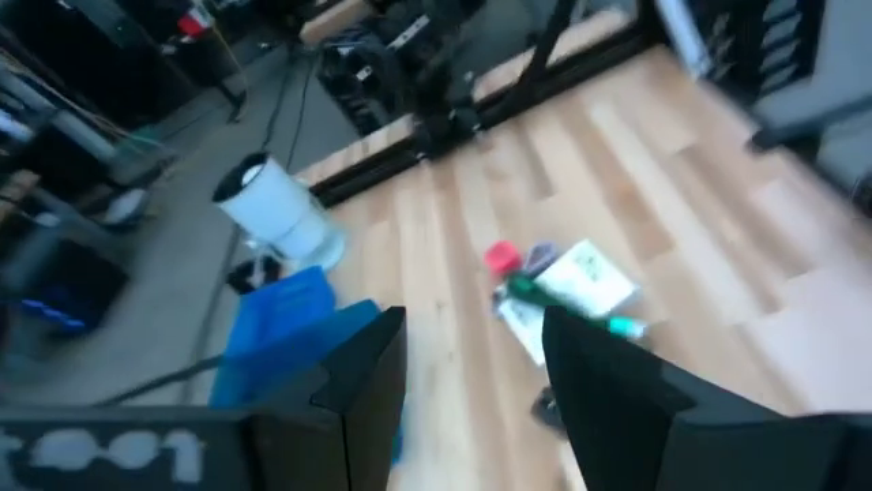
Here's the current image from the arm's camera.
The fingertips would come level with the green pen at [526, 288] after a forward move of 32.0 cm.
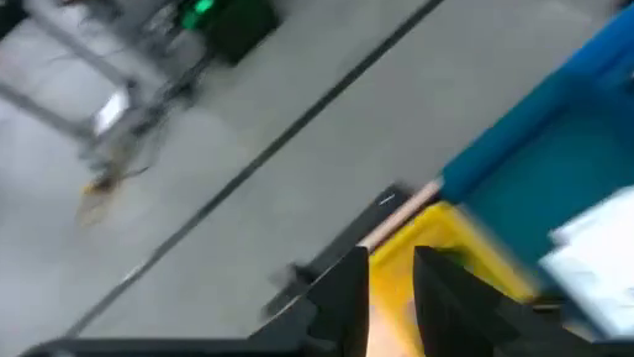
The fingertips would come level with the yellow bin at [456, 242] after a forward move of 28.4 cm.
